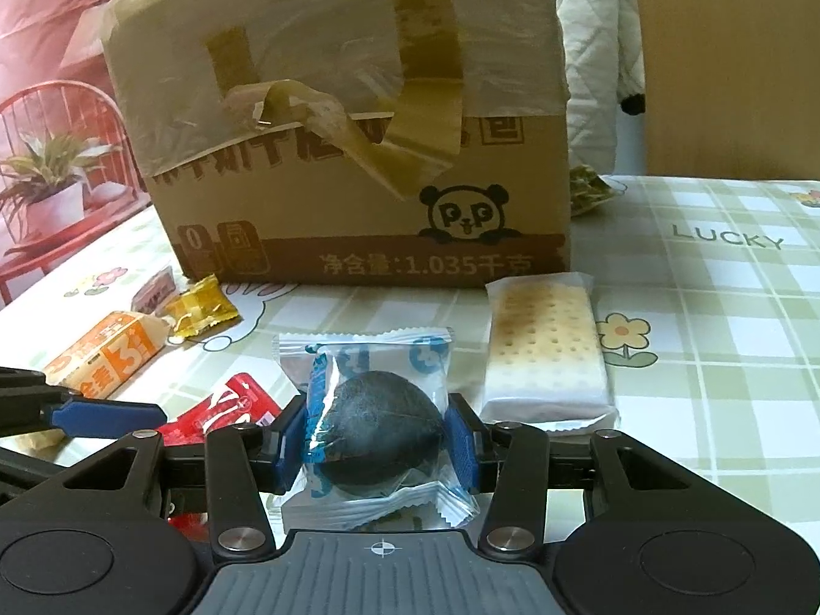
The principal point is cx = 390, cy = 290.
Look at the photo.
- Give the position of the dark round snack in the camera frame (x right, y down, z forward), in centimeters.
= (0.2, 3.5, 11.9)
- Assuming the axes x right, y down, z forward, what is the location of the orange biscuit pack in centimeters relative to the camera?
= (-16.3, 3.5, 24.5)
